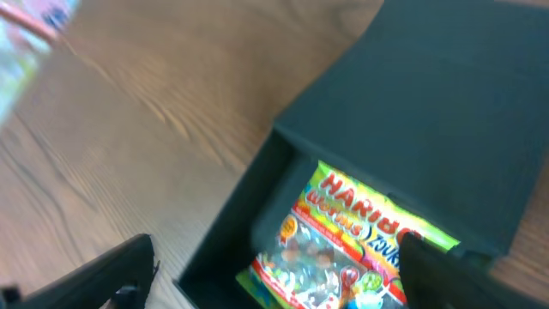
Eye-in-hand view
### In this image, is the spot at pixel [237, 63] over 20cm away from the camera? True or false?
true

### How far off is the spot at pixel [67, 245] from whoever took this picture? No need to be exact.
45cm, roughly.

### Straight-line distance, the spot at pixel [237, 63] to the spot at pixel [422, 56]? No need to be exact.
Roughly 24cm.

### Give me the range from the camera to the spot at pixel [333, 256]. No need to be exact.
Roughly 27cm from the viewpoint.

